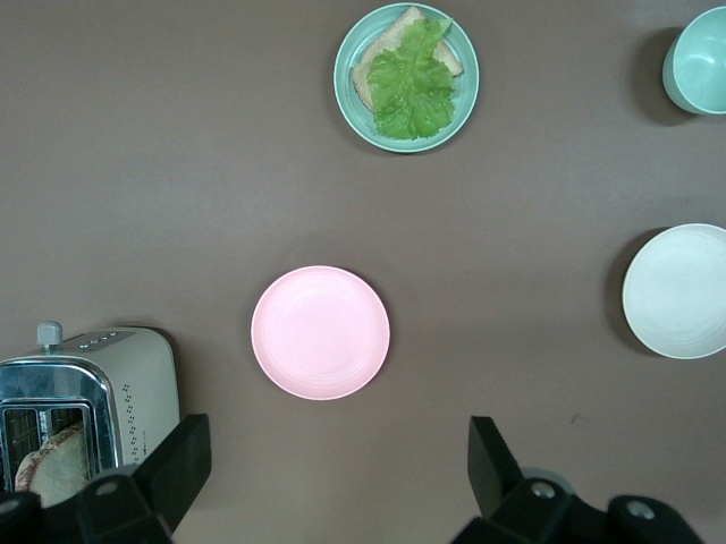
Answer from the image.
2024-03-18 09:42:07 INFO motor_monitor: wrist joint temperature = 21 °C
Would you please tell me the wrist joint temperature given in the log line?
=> 21 °C
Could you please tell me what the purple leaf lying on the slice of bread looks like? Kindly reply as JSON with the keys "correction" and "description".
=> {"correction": "The leaf is green, not purple.", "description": "It is a bright, ruffled leaf that looks like lettuce."}
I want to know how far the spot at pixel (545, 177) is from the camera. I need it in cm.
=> 63 cm
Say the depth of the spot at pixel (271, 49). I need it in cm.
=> 61 cm
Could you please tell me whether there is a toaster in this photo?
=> Yes, there is.
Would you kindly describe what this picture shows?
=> A grey-brown surface seen from above holds several dishes, including one with bread and a green leaf on it, along with a toaster, while dark gripper parts show at the bottom edge.
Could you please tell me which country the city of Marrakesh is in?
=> Morocco
